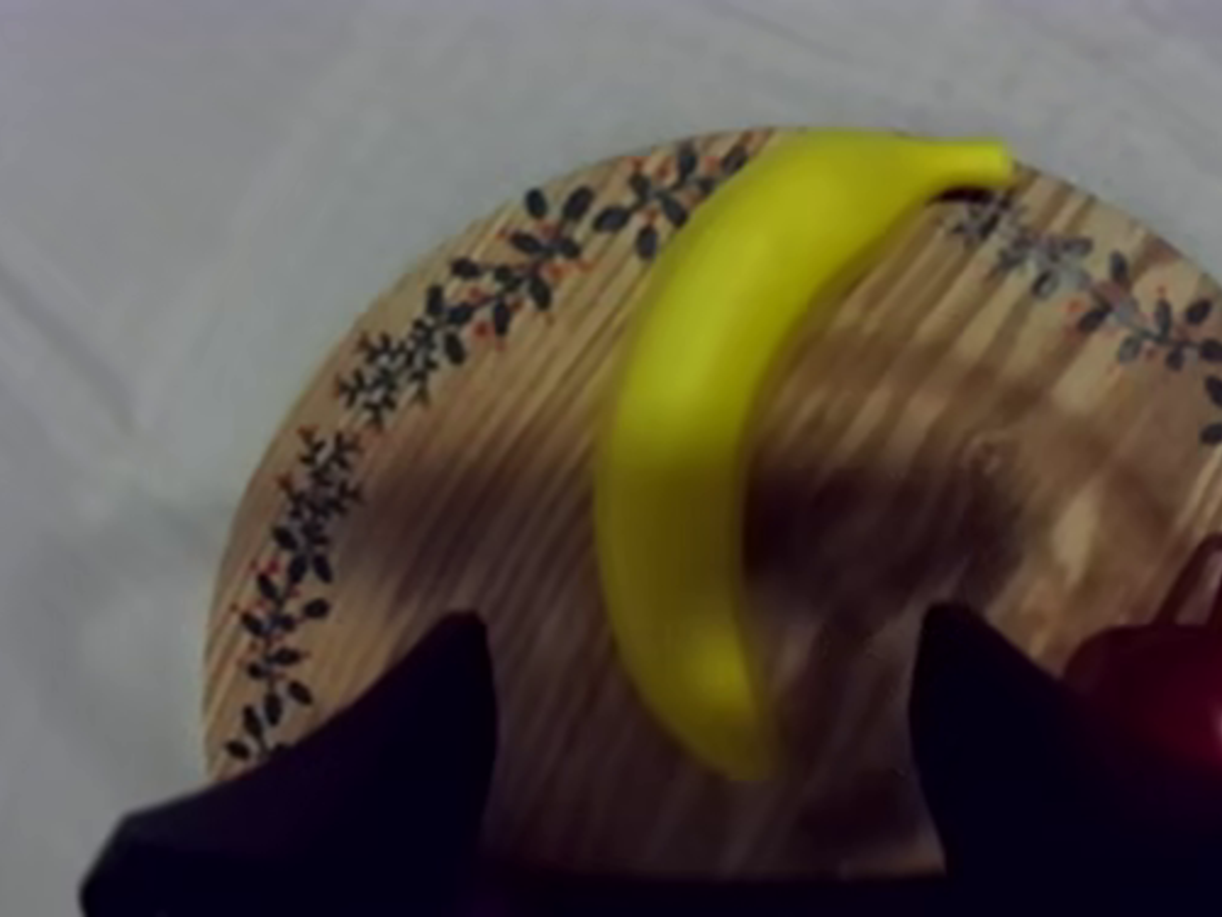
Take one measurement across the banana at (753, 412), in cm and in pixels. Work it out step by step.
Physical size ~ 13.5 cm
Edges: (639, 695), (867, 132)
Apparent size = sqrt((867 - 639)**2 + (695 - 132)**2) = 607 px
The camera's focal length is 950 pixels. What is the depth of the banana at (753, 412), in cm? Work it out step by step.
Distance from the camera = focal length * physical size / apparent size = 950 * 13.5 / 607 = 21.1 cm
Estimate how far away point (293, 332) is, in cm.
24.6
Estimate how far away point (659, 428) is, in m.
0.196
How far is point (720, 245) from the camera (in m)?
0.197
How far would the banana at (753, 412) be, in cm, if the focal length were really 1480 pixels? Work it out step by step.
Distance from the camera = focal length * physical size / apparent size = 1480 * 13.5 / 607 = 32.9 cm
